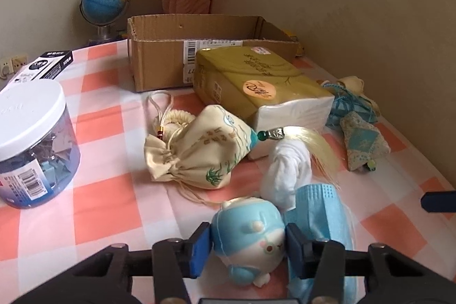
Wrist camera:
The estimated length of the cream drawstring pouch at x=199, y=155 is 8 centimetres.
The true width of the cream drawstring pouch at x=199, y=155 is 5 centimetres.
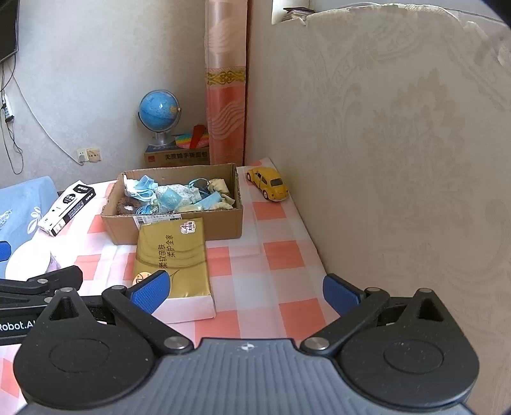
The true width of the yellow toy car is 5 centimetres.
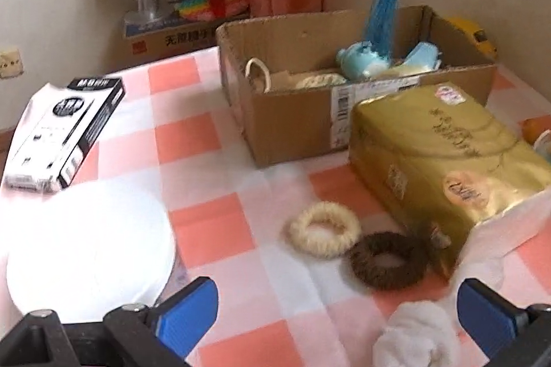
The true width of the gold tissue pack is 14 centimetres.
